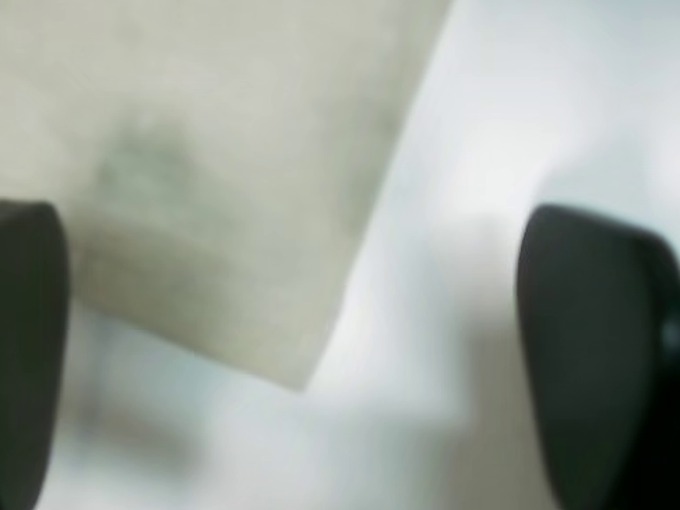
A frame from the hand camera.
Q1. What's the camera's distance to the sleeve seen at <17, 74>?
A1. 14.6 centimetres.

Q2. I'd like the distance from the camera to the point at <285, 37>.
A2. 13.7 centimetres.

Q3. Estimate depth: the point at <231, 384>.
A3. 13.8 centimetres.

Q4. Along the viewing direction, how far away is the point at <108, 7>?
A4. 14.2 centimetres.

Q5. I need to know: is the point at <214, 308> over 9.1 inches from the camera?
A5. No.

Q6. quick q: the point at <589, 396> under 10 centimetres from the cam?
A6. Yes.

